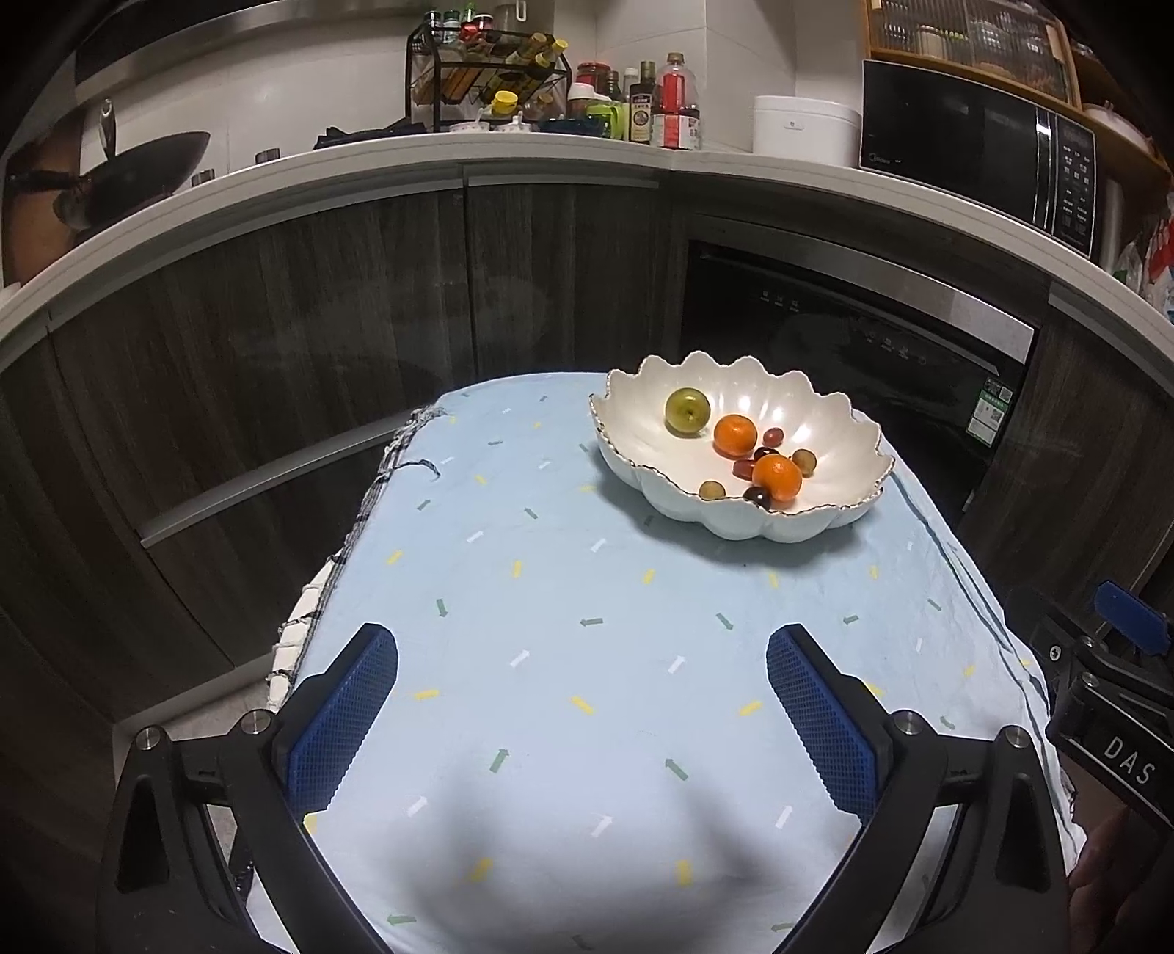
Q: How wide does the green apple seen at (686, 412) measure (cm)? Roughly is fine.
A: Around 5 centimetres across.
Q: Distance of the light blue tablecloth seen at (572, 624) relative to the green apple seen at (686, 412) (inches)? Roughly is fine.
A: They're about 10 inches apart.
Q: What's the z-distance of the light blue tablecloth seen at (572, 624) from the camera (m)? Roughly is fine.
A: Estimated at 0.29 metres.
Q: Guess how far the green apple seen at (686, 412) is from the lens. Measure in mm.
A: I'd estimate 448 millimetres.
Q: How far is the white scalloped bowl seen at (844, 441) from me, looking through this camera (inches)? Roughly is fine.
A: Looks like 16 inches.
